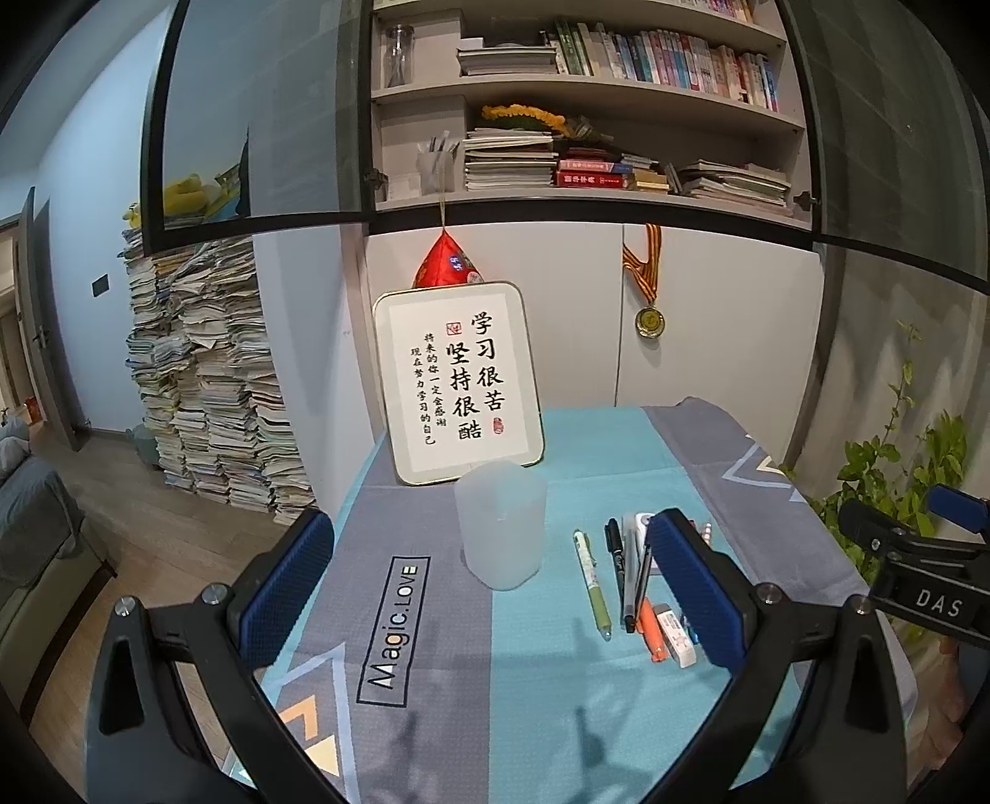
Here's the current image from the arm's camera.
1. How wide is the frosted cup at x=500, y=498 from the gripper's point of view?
approximately 2.7 inches
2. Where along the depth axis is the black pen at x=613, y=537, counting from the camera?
approximately 13.8 inches
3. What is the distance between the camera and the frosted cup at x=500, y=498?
approximately 12.8 inches
